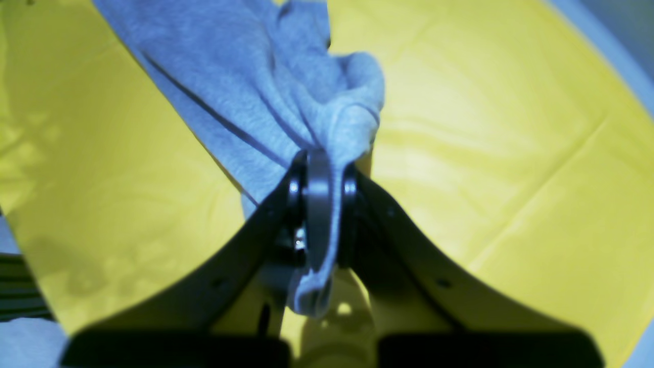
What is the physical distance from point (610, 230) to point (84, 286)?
59.8 centimetres

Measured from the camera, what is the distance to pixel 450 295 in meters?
0.054

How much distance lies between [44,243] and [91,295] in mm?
76

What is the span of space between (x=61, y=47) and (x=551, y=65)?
64.3 cm

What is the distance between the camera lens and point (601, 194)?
0.351m

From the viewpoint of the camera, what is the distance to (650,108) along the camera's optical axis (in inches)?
15.72

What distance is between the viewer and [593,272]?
32.4cm

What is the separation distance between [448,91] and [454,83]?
1.7 cm

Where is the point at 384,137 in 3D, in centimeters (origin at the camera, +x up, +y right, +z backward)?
(5.7, 6.8, -34.1)

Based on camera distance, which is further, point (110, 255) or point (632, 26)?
point (632, 26)

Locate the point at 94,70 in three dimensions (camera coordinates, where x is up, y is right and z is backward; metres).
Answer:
(0.134, -0.277, -0.327)

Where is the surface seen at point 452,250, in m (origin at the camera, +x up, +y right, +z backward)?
(-0.074, 0.139, -0.314)

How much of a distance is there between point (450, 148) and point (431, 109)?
0.184 ft

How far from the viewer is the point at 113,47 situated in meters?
0.336

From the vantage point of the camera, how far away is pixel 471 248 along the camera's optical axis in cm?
31.7

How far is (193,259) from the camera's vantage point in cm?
29.1

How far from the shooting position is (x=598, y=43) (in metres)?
0.420

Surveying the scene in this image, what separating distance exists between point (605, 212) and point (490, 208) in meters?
0.155

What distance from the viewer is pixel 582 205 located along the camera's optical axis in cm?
34.5
